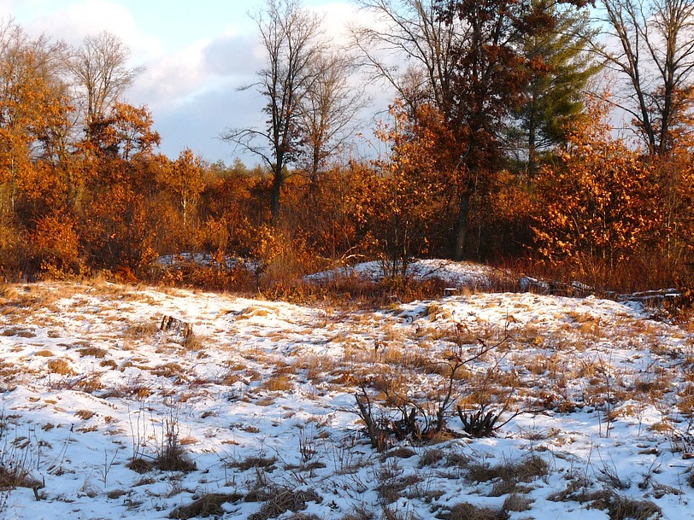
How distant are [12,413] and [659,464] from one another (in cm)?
564

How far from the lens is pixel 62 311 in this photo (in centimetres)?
1182

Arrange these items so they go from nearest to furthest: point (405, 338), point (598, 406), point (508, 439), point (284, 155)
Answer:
point (508, 439), point (598, 406), point (405, 338), point (284, 155)

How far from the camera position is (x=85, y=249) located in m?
20.2

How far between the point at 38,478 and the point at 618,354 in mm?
6703

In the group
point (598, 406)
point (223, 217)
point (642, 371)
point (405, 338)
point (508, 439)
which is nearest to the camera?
point (508, 439)

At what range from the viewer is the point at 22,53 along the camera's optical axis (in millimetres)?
34904

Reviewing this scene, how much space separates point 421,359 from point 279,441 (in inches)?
117

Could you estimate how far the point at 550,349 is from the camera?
8.99 m

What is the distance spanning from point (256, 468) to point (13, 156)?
27393 millimetres

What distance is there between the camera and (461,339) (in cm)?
973

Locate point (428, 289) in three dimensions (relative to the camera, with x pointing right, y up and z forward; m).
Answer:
(1.86, -0.67, 15.57)

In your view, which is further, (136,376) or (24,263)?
(24,263)

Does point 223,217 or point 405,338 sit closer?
point 405,338

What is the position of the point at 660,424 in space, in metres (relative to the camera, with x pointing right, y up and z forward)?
(2.56, -1.34, 5.66)

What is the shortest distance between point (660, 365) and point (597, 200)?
8.02 m

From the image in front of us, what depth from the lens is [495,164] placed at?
2150 centimetres

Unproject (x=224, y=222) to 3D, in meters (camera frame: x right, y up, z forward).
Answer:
(-4.45, 1.37, 24.31)

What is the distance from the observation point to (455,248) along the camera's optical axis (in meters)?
22.5

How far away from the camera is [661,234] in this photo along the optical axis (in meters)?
15.6

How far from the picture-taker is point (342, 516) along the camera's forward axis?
14.6ft

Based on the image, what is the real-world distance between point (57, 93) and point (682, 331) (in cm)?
3438
